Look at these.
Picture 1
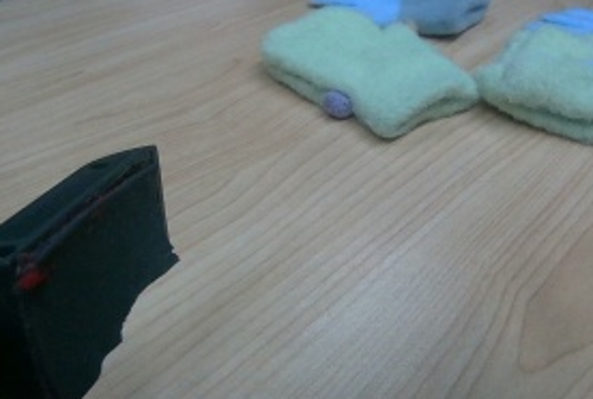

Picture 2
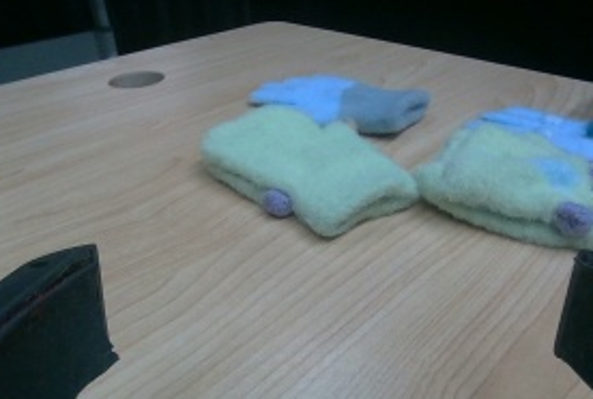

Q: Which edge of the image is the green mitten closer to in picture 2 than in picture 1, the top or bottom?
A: bottom
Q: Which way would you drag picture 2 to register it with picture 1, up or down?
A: up
